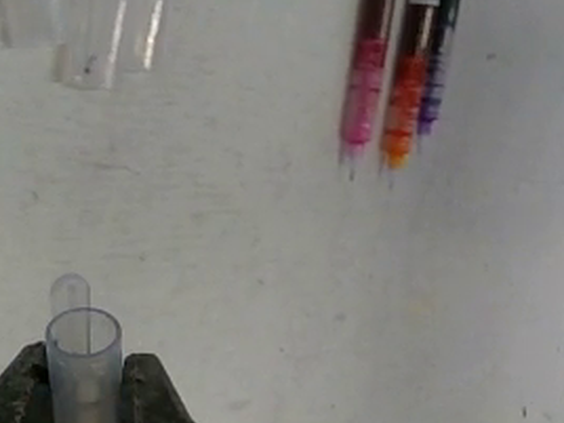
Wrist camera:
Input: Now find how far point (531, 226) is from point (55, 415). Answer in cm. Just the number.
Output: 36.3
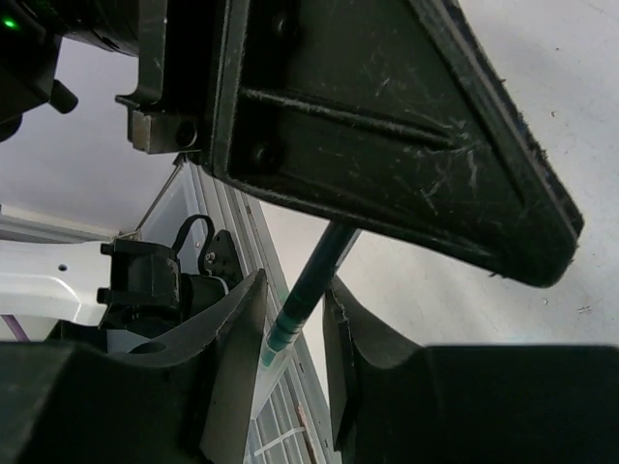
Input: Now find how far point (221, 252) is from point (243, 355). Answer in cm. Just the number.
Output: 39.1
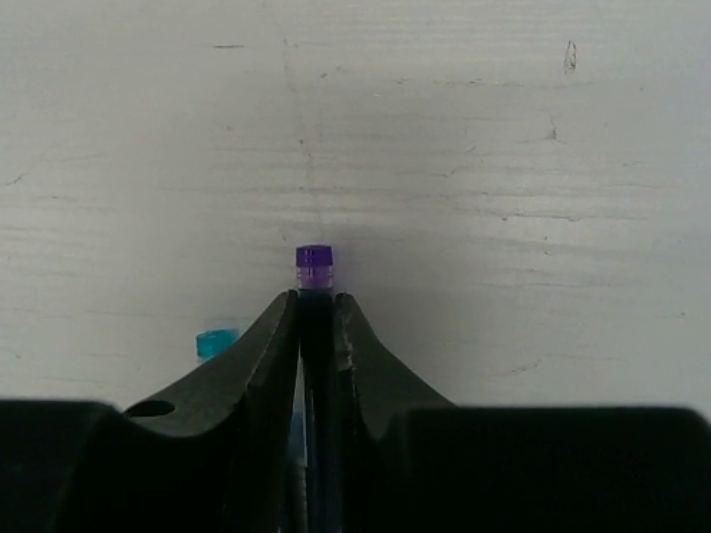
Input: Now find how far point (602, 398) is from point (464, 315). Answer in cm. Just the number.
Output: 4.1
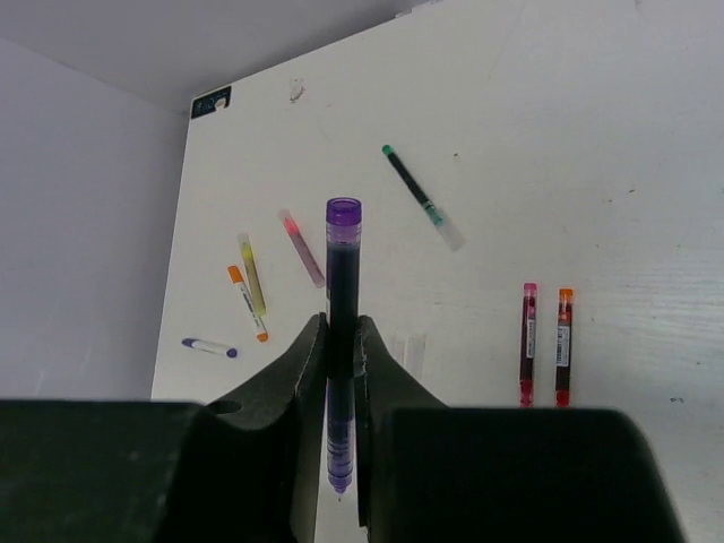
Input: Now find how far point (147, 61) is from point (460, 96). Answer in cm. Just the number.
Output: 47.7
